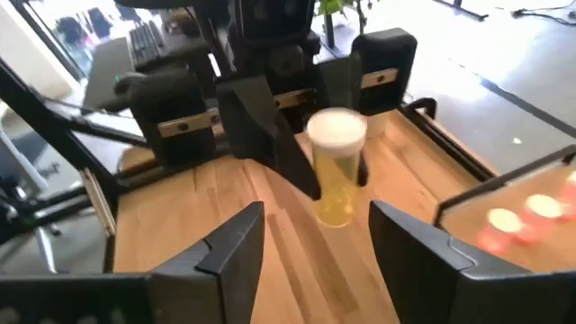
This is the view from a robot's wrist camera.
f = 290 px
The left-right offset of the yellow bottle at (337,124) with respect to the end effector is 0.4 in to the right.
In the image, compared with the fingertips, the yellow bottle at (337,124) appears higher.
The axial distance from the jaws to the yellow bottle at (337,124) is 1.4 in.
